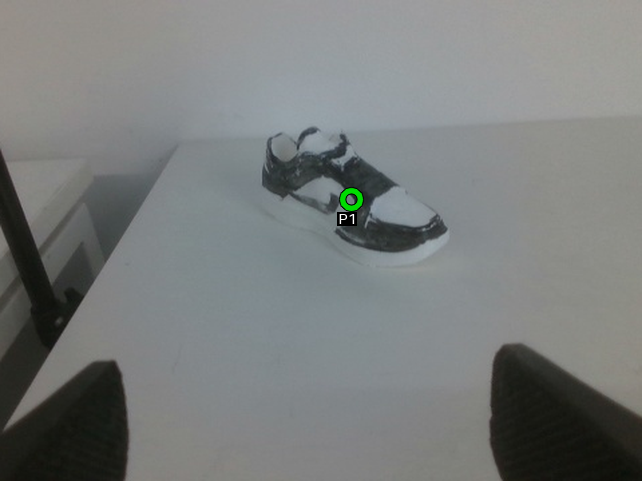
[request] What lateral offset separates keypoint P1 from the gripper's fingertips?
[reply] right 3.6 cm
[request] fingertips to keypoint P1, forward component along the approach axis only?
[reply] about 30.5 cm
